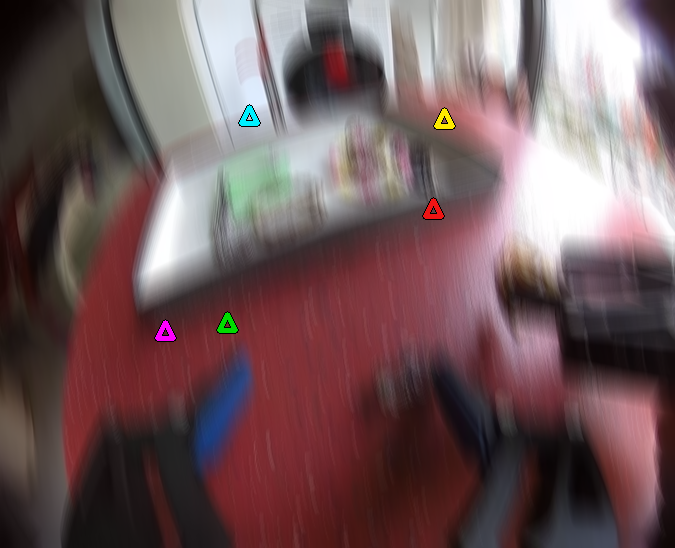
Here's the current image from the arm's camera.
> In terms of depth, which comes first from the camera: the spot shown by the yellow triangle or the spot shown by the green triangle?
the spot shown by the green triangle
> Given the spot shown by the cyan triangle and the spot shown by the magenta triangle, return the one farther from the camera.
the spot shown by the cyan triangle
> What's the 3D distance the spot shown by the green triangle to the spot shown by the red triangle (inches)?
6.2 inches
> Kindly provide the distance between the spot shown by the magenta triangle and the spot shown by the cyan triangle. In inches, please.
49.7 inches
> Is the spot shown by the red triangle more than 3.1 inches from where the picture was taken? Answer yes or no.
yes
